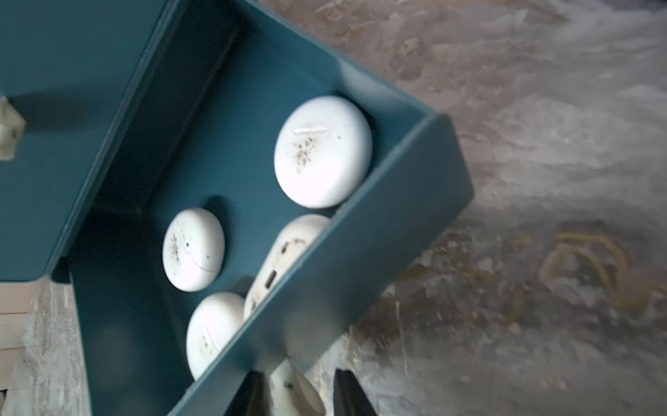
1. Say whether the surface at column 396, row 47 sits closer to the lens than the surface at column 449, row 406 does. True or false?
false
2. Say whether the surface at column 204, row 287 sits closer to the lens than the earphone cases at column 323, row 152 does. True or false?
false
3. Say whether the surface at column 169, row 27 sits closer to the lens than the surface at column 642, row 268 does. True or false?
false
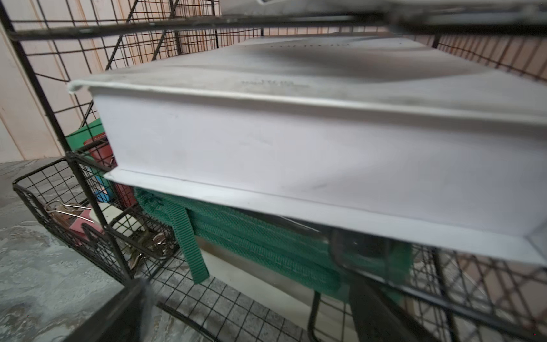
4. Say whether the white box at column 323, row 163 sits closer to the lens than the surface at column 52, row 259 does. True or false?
true
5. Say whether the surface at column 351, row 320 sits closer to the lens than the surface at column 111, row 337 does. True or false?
false
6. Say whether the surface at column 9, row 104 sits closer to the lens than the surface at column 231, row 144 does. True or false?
false
